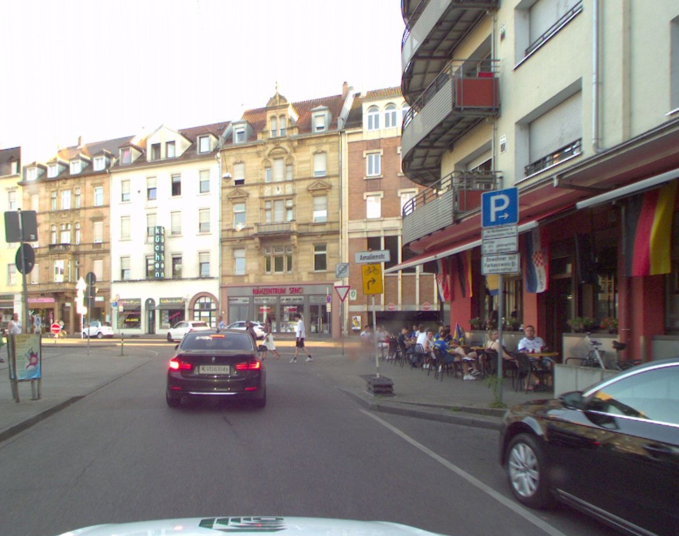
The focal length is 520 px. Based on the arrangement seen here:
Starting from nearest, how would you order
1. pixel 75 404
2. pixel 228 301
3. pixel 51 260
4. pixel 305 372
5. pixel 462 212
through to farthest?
pixel 75 404
pixel 462 212
pixel 305 372
pixel 228 301
pixel 51 260

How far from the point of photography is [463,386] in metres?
12.2

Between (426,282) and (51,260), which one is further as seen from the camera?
(51,260)

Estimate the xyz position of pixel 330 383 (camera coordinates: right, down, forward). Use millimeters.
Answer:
(-290, 2917, 13223)

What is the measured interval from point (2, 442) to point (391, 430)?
17.6 ft

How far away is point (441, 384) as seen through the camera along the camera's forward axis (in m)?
12.6

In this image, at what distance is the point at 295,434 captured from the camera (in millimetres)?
6810

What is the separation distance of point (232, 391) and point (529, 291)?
316 inches

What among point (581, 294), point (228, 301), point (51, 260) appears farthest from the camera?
point (51, 260)

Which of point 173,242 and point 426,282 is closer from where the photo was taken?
point 426,282

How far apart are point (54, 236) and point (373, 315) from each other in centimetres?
3321

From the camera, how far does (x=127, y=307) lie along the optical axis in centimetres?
4578

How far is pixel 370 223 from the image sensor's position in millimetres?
42987

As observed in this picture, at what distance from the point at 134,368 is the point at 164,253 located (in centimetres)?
3131

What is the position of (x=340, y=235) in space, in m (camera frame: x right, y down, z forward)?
(-0.25, -2.50, 43.31)

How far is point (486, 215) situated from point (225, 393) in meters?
5.30

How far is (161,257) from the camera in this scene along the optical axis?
4519cm

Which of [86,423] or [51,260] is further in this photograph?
[51,260]

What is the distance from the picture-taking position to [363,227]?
142 ft

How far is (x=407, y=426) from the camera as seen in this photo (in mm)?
7925

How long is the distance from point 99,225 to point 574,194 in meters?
46.5

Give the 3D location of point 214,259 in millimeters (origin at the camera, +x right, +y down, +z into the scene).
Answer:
(-11314, -789, 45298)

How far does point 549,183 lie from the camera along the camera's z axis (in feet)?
35.7
